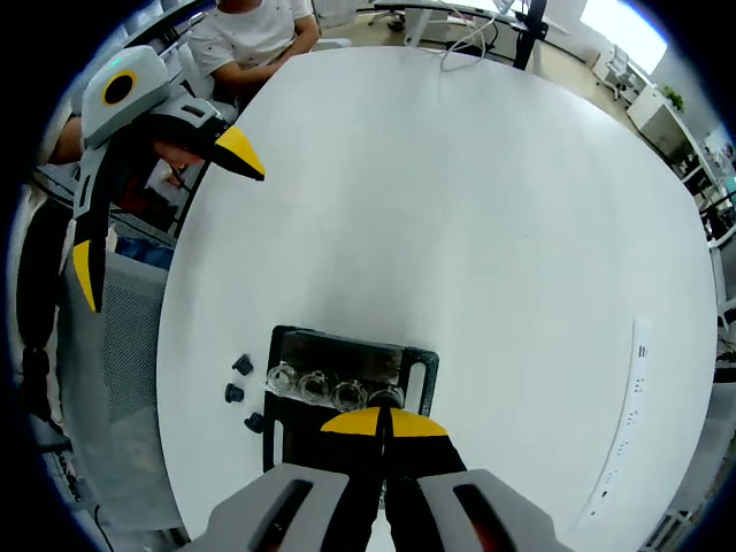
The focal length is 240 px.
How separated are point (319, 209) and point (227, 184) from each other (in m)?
0.142

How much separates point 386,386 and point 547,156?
12.13 inches

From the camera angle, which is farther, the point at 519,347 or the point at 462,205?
the point at 462,205

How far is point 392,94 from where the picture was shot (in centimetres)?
24.4

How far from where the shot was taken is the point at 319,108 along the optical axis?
0.248 m

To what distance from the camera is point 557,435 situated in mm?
157

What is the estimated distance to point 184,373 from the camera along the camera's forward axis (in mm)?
195

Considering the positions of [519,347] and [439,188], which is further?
[439,188]

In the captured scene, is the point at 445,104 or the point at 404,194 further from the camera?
the point at 445,104

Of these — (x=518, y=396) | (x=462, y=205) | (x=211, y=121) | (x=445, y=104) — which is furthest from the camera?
(x=445, y=104)

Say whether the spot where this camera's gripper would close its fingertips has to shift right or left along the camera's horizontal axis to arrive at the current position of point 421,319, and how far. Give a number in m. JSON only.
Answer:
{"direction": "right", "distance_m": 0.029}

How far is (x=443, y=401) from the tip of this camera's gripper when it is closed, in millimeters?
73

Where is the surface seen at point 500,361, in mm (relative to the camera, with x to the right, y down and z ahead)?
(99, 57, 178)

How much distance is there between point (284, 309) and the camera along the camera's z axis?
199 millimetres

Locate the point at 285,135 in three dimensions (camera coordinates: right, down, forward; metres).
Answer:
(-0.117, -0.195, 0.242)

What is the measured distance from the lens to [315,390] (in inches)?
5.36

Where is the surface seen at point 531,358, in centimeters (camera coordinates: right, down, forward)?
(13.0, 5.7, 17.5)

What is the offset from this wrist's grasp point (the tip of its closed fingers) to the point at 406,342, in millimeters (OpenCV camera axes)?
(17, -22, 62)

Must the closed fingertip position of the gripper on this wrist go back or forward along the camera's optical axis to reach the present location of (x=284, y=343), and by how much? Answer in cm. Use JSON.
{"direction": "forward", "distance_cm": 2.3}

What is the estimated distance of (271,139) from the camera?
0.243 meters

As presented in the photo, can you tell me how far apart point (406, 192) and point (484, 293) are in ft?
0.375

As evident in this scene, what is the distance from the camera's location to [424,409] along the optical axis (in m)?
0.171

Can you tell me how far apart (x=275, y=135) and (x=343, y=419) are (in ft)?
1.044

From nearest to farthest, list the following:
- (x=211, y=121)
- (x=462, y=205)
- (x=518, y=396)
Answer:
(x=211, y=121) < (x=518, y=396) < (x=462, y=205)

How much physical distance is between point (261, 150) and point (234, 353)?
23.9 cm

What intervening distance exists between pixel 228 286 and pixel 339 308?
12.0cm

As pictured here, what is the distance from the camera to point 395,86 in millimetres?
248
